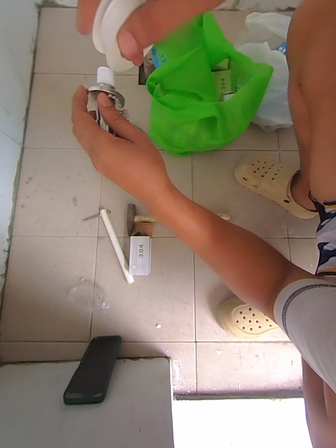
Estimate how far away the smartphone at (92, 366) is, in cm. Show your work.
Opposite edges: (115, 335), (79, 404)
Physical size parallel to the image plane ≈ 18.4 cm
Apparent size = √((115 - 79)² + (404 - 335)²) = 78 px
Focal length ≈ 190 px
Distance = focal length · physical size / apparent size = 190 · 18.4 / 78 = 44.8 cm
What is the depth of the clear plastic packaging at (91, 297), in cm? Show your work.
Opposite edges: (70, 287), (109, 307)
Physical size parallel to the image plane ≈ 12.2 cm
Apparent size = √((109 - 70)² + (307 - 287)²) = 44 px
Distance = focal length · physical size / apparent size = 190 · 12.2 / 44 = 52.7 cm
